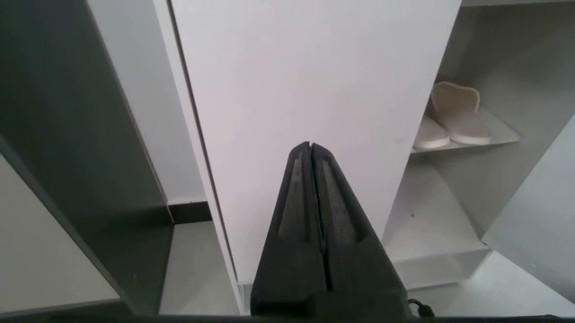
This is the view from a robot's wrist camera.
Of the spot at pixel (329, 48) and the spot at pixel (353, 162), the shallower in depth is the spot at pixel (329, 48).
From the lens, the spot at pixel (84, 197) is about 402 millimetres away.
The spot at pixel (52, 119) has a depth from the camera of 351 millimetres.
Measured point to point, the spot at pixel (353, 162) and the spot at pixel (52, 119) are 369 millimetres apart.
